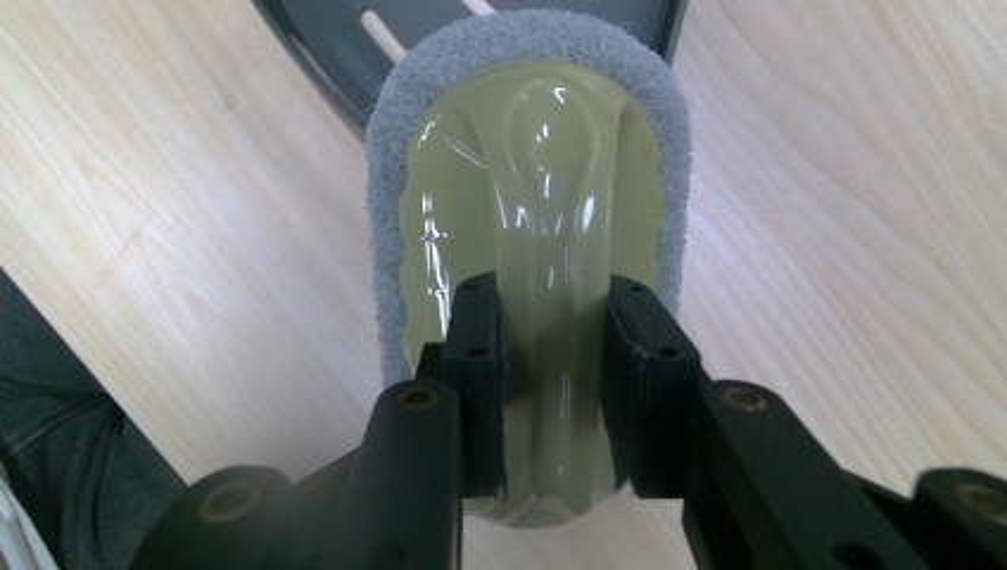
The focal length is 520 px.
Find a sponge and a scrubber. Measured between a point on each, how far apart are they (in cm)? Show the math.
Sponge: at (533, 34), depth ≈ 11.1 cm
Scrubber: at (530, 124), depth ≈ 9.5 cm
Gap in the image plane ≈ 2.4 cm
Depth gap = 11.1 − 9.5 = 1.6 cm
Distance = √(gap in the image plane² + depth gap²) = √(2.4² + 1.6²) = 2.9 cm
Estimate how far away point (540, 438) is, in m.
0.10
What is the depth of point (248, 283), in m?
0.26
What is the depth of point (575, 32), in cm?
11.1
